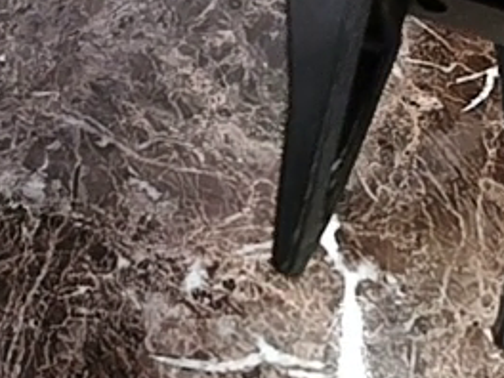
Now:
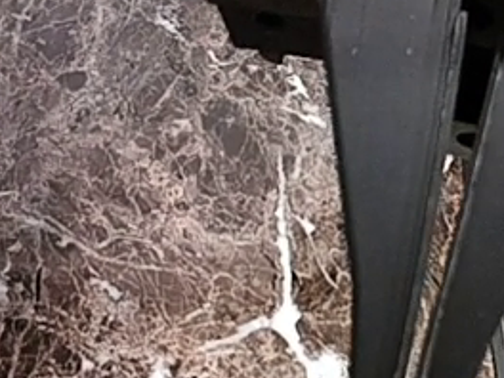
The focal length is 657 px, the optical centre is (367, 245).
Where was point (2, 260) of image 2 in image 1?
[40, 157]
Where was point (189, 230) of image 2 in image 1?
[231, 135]
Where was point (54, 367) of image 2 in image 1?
[89, 264]
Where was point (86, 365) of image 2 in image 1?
[122, 263]
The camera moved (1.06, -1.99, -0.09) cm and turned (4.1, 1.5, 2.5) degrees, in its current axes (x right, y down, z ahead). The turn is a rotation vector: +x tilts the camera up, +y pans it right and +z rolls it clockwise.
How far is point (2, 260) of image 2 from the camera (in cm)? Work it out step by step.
Match in image 1: (40, 157)
Lens distortion: too large to triangulate
Estimated depth ≈ 26.0 cm
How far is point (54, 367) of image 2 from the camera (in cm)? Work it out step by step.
Match in image 1: (89, 264)
Lens distortion: too large to triangulate
Estimated depth ≈ 24.7 cm
